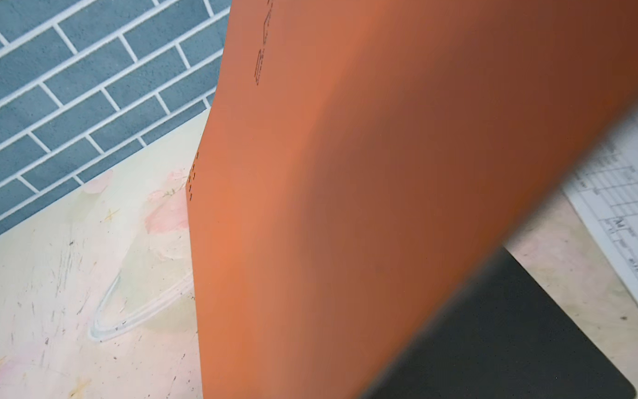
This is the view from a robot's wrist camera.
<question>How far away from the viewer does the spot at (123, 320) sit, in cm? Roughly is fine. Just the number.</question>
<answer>27</answer>
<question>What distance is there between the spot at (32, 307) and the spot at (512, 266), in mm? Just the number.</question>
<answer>475</answer>
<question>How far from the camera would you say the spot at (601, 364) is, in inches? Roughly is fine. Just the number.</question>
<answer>7</answer>
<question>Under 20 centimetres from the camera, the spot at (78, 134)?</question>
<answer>nope</answer>
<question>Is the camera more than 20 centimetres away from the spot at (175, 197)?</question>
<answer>yep</answer>
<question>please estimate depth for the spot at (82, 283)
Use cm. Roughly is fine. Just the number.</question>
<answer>31</answer>
